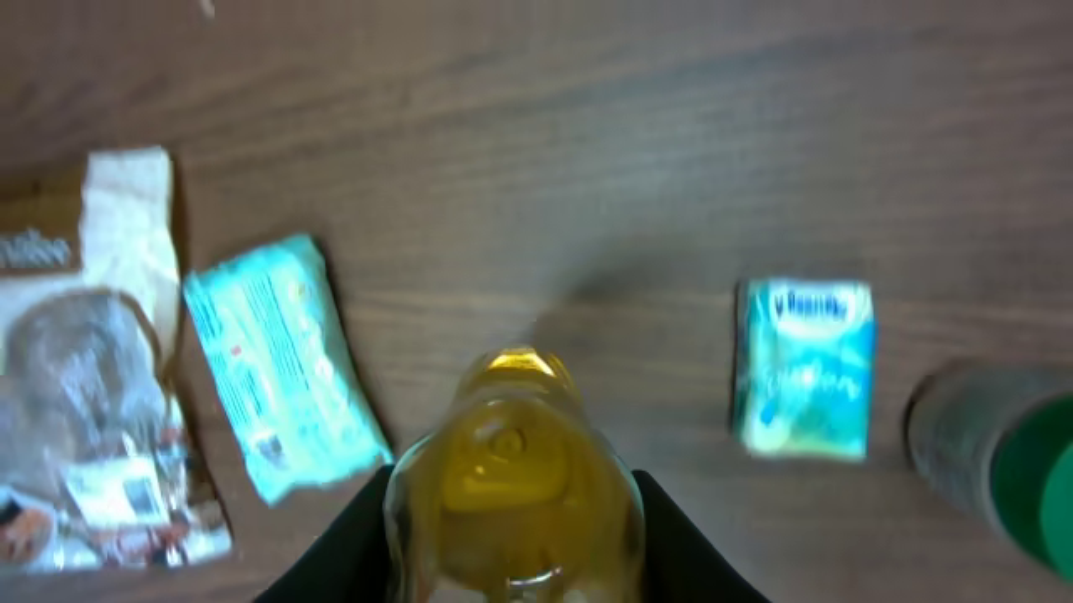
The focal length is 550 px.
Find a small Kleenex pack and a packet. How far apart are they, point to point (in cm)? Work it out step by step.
Small Kleenex pack: pixel (807, 320), depth ≈ 22.7 cm
Packet: pixel (259, 300), depth ≈ 26.8 cm
Offset in the image plane ≈ 25.1 cm
Depth offset = 26.8 - 22.7 = 4.1 cm
Distance = sqrt(offset in the image plane^2 + depth offset^2) = sqrt(25.1^2 + 4.1^2) = 25.4 cm
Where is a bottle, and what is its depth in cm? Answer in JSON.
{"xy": [515, 516], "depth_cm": 7.1}
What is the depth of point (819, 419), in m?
0.228
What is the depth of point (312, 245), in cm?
27.8
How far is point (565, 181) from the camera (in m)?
0.268
